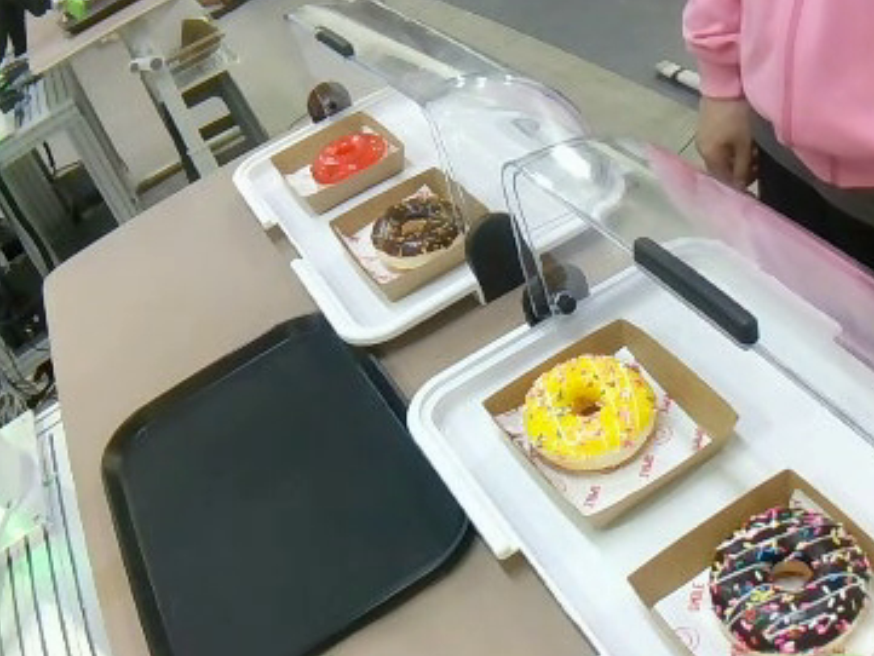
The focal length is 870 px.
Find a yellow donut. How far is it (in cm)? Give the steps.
Position in the image: (587, 415)
Opposite edges: (524, 413), (654, 413)
Span in the image = 654 - 524 = 130 px
Physical span: about 9.2 cm
Depth = focal length * physical span / span in the image = 870 * 9.2 / 130 = 61.6 cm
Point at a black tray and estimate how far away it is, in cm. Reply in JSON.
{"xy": [282, 507], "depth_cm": 66.2}
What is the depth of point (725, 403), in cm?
58.3
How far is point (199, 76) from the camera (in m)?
2.159
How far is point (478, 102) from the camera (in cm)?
64.9
